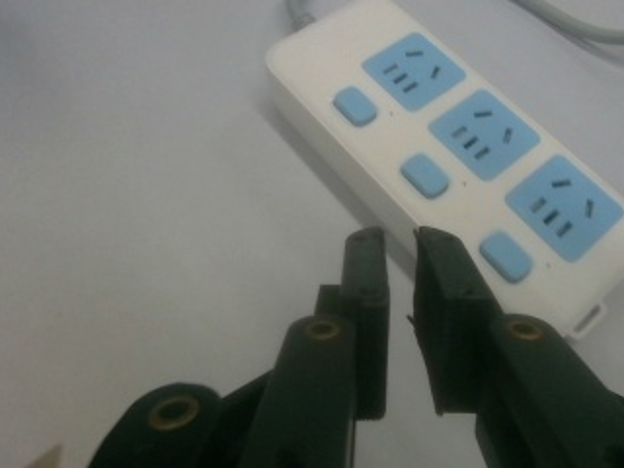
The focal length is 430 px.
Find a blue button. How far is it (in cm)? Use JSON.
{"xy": [504, 260], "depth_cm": 14.8}
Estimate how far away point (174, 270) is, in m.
0.17
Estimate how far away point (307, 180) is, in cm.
19.4
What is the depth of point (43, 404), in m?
0.15
